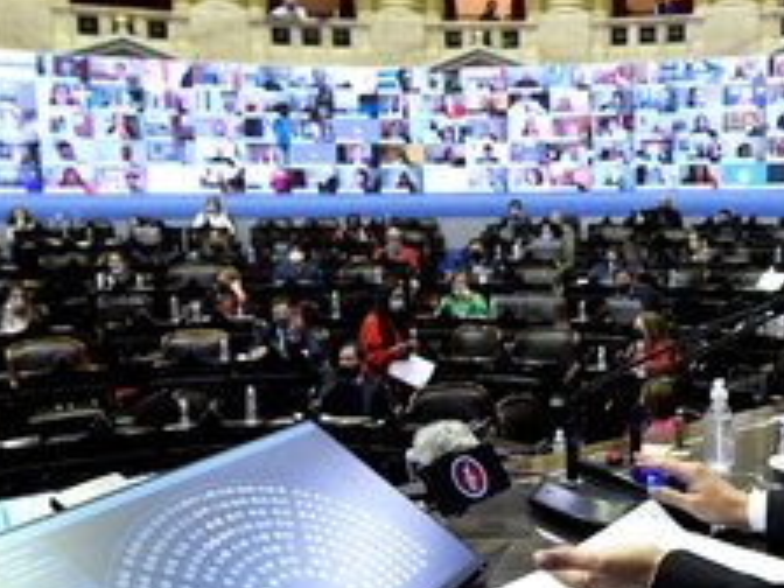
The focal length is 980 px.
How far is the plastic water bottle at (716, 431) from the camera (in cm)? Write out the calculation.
Edges: (718, 378), (718, 472)
True size ≈ 23.0 cm
Apparent size = 472 − 378 = 94 px
Depth = focal length × true size ÷ apparent size = 980 × 23.0 ÷ 94 = 239.8 cm
